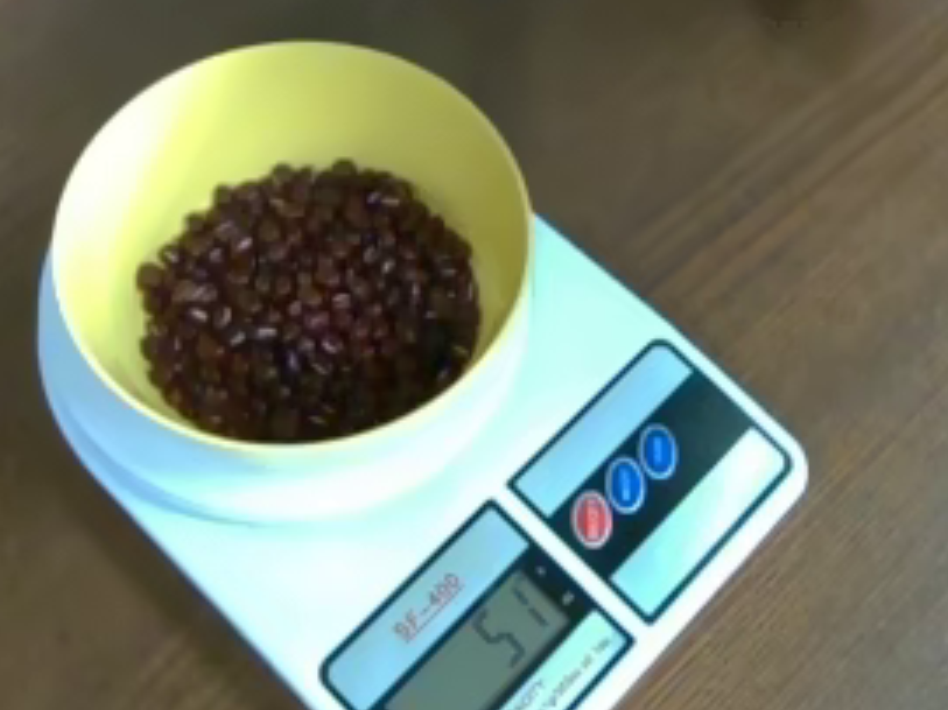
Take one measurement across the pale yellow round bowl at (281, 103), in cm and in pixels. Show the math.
True span ≈ 12.0 cm
Edge pixels: (54, 255), (529, 255)
Apparent span = 529 - 54 = 475 px
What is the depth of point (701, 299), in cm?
37.7
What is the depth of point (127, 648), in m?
0.321
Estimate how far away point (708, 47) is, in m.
0.424
